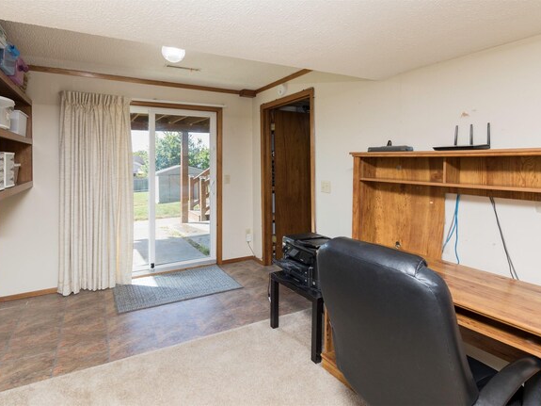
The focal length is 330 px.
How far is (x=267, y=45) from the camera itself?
1878 mm

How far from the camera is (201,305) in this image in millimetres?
3121

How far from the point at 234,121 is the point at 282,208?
4.29 feet

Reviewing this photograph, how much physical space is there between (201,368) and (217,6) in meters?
2.05

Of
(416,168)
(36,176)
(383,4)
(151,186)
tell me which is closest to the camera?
(383,4)

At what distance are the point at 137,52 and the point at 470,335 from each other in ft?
10.7

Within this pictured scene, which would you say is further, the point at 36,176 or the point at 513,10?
the point at 36,176

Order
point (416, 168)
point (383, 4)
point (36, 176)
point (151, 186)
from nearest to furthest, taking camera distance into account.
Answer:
1. point (383, 4)
2. point (416, 168)
3. point (36, 176)
4. point (151, 186)

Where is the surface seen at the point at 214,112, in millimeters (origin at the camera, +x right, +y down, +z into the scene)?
(-709, -1150, 4226)

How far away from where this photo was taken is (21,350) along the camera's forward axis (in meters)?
2.31

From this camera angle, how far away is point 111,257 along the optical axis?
3.51 metres

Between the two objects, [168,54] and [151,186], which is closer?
[168,54]

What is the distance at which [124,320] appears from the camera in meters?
2.79

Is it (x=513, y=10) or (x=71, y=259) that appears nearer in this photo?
(x=513, y=10)

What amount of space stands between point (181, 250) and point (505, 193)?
11.4ft

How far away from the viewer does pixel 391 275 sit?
1050 millimetres

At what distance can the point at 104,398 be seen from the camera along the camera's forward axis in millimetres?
1848

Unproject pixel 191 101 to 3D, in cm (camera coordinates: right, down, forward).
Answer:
(-96, -123, 402)

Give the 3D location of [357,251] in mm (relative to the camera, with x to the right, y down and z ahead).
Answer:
(301, 167, 1175)

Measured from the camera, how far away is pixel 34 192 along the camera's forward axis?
3239mm

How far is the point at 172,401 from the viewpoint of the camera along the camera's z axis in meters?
1.84

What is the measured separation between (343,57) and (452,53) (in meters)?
0.65

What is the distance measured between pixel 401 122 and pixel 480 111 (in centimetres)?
56
